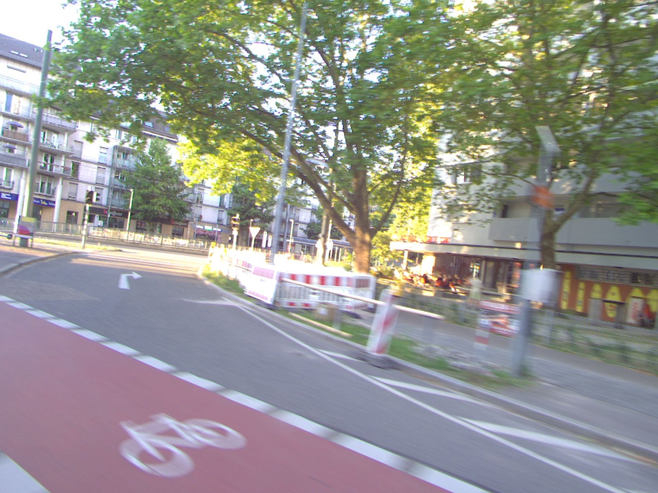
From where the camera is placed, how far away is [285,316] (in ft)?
32.3

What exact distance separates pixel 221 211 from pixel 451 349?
2477 inches

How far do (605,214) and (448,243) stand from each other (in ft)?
28.8

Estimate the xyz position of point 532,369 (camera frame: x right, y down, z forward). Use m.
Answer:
(3.66, 2.14, 7.39)

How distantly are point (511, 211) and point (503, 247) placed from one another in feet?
9.08

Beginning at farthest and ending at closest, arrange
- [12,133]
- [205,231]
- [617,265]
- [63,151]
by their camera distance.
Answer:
[205,231]
[63,151]
[12,133]
[617,265]

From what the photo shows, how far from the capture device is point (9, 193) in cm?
4680

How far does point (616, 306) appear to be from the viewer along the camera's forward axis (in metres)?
21.6

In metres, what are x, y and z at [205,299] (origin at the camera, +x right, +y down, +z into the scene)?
(-3.41, 1.41, 11.02)

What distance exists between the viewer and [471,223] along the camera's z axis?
28.9 metres

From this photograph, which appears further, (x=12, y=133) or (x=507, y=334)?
(x=12, y=133)

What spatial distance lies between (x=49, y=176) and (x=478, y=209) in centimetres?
5210

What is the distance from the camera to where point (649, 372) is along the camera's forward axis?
8552 millimetres

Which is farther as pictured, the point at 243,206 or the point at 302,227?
the point at 302,227

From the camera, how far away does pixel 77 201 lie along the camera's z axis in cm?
5426

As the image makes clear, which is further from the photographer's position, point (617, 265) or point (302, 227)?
point (302, 227)

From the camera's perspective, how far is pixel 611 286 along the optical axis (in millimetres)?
21918

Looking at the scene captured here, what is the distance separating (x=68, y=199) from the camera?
5370 centimetres

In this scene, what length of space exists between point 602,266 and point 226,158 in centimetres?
2131

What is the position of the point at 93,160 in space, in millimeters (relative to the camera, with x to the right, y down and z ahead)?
(-32570, -11386, 55156)

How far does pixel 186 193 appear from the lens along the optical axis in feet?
208

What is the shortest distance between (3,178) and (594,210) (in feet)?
190

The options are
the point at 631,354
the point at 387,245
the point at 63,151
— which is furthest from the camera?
the point at 63,151
